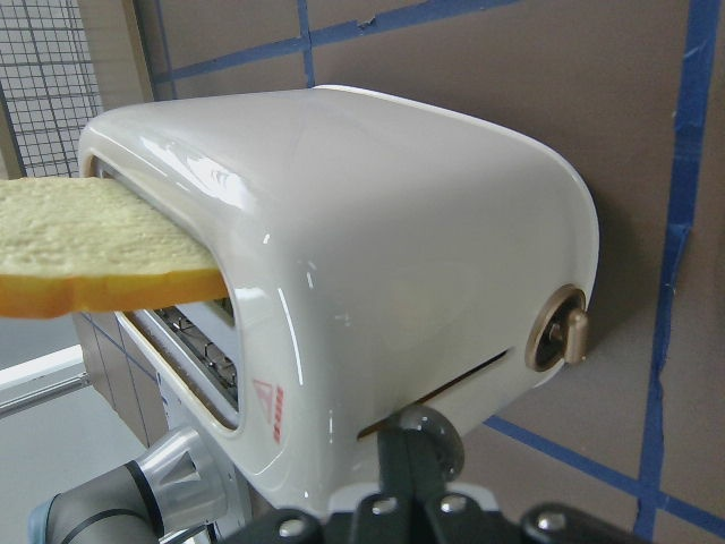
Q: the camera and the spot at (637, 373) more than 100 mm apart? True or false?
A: True
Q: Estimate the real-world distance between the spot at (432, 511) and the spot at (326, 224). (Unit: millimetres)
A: 82 mm
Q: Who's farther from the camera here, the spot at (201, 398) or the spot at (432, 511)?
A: The spot at (201, 398)
